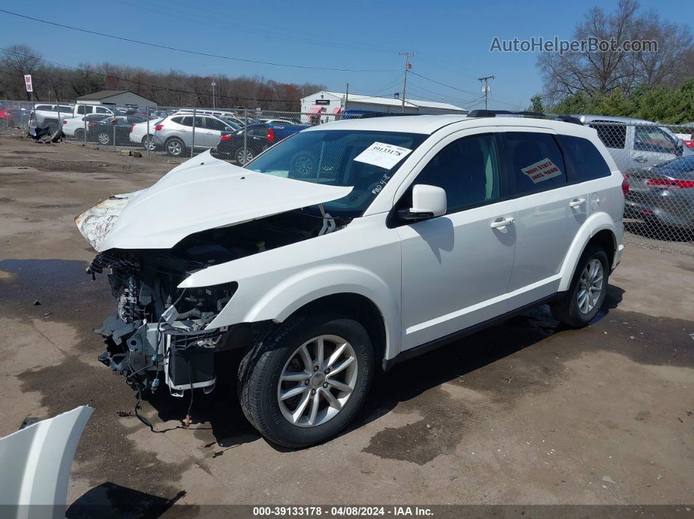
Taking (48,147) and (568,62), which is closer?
(48,147)

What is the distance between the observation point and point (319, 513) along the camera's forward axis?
2895 millimetres

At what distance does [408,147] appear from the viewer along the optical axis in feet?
13.0

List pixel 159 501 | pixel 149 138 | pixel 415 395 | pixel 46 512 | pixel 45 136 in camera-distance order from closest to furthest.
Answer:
pixel 46 512, pixel 159 501, pixel 415 395, pixel 149 138, pixel 45 136

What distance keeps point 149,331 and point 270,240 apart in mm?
962

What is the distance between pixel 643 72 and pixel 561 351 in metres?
54.6

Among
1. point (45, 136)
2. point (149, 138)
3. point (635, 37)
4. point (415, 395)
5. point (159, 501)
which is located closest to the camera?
point (159, 501)

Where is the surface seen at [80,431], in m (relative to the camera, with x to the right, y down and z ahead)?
(-1.09, 0.70, 2.35)

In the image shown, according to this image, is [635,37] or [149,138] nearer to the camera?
[149,138]

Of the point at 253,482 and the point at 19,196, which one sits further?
the point at 19,196

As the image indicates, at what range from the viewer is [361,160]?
402 cm

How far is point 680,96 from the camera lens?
27.7 m

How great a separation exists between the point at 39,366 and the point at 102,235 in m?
1.22

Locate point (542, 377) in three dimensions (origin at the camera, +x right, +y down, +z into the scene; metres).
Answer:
(1.55, 0.93, 4.55)

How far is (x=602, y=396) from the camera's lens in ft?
14.1

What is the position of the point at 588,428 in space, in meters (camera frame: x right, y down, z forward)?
(1.60, 1.12, 3.81)

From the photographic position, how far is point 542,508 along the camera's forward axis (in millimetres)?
2996

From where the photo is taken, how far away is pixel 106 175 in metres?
15.3

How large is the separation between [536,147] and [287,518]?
3.48m

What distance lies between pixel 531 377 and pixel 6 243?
6824 mm

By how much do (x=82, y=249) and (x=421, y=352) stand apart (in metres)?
5.44

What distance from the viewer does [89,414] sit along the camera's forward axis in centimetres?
242

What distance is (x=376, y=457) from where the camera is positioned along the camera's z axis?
133 inches
